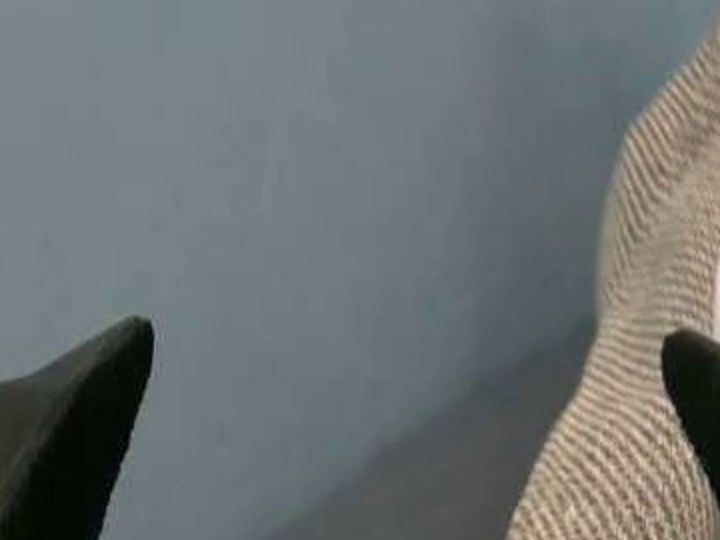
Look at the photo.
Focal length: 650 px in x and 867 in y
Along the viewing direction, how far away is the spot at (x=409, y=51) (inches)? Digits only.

21.8

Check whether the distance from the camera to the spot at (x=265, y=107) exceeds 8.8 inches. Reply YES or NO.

YES

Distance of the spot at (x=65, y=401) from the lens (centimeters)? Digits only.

9.2

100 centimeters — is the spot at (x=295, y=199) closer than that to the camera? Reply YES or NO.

YES

